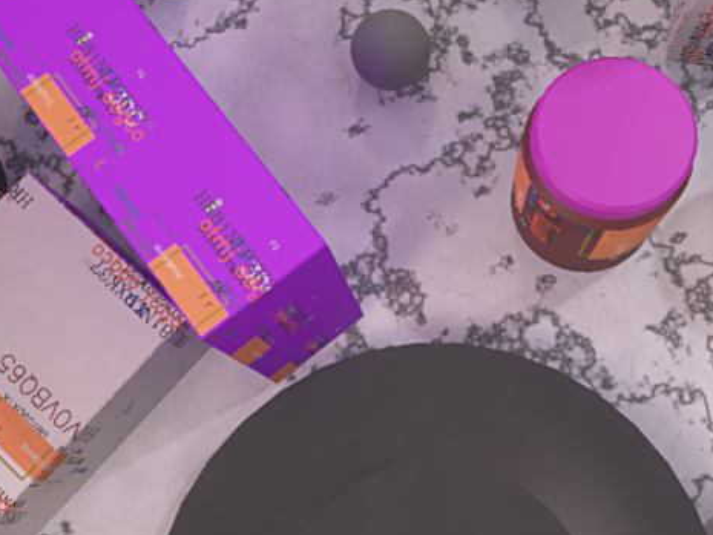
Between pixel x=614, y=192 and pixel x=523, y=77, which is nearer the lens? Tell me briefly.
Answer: Looks like pixel x=614, y=192.
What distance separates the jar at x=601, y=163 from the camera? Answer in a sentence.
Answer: It's roughly 38.4 centimetres from the lens.
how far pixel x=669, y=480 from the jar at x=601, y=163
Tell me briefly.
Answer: Best guess: 15.8 centimetres.
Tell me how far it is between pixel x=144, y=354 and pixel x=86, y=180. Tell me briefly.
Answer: Around 10.2 centimetres, point to point.
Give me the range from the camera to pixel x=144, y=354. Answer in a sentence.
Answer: I'd estimate 43.1 centimetres.
